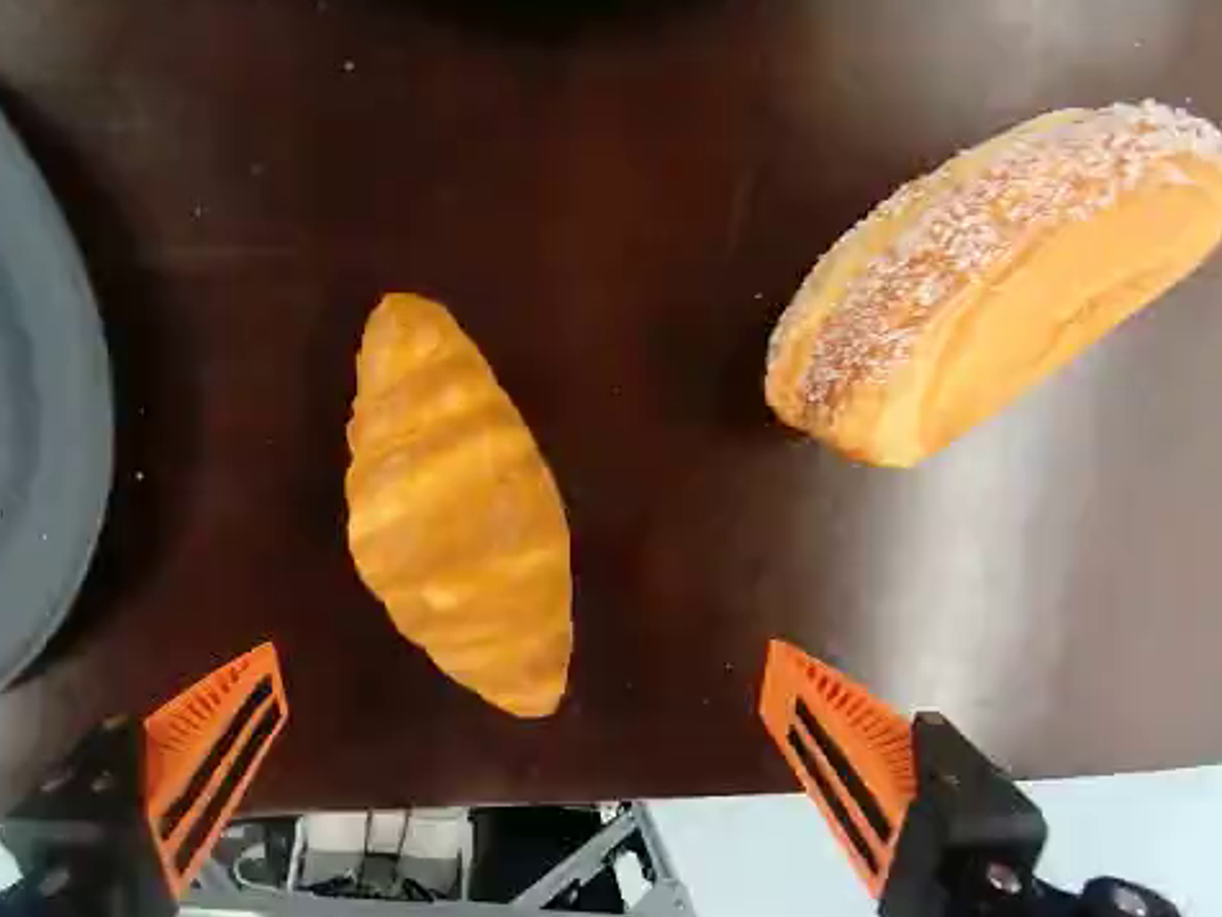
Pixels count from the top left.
Q1. Turn the image a quarter turn anticlockwise: which of the croissant or the sugar-dusted bun is then nearer the left-hand edge?
A1. The sugar-dusted bun

Q2. If the photo were flipped upside down, which of the croissant or the sugar-dusted bun would end up nearer the bottom edge?
A2. The sugar-dusted bun

Q3. Tap the croissant on its right side, camera view. Does the croissant end up closer or farther, relative to the sugar-dusted bun?
A3. Farther

Q4. In pixel coordinates, is x of the sugar-dusted bun minus x of the croissant negative or positive?
A4. Positive

